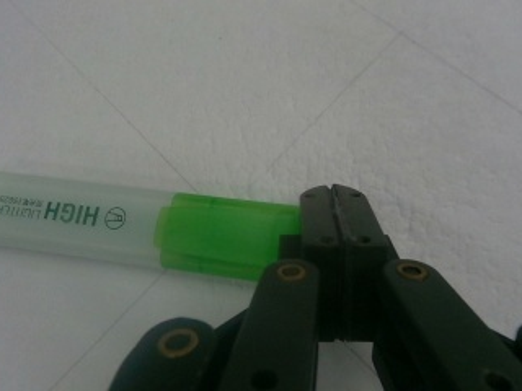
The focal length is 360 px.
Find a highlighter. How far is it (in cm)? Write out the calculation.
Pixel: (128, 225)
Endpoints: (120, 261), (128, 188)
Size in the image = sqrt((128 - 120)^2 + (261 - 188)^2) = 73 px
Real size ≈ 2.4 cm
Depth = focal length * real size / size in the image = 360 * 2.4 / 73 = 11.8 cm
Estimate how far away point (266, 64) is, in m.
0.133
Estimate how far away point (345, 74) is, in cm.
12.7
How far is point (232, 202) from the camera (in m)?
0.107
